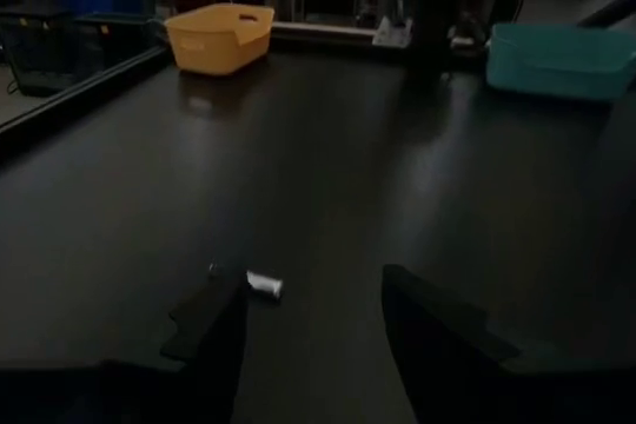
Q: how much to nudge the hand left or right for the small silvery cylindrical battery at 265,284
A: 0.016 meters left
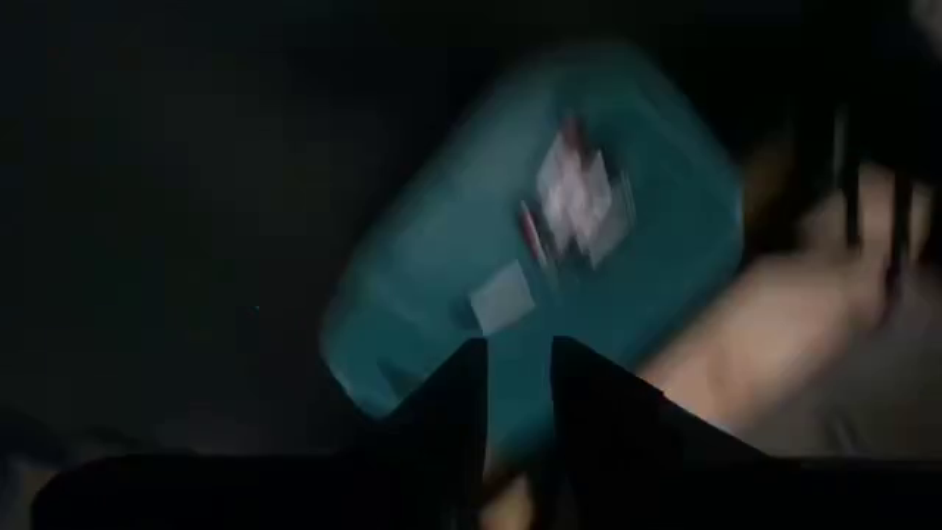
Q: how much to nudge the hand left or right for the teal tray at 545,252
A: 0.022 meters right
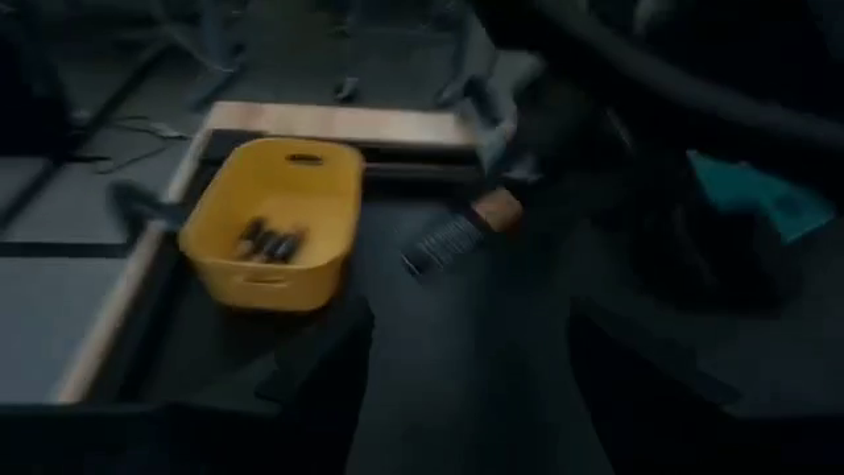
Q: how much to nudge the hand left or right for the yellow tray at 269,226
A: 0.138 meters left
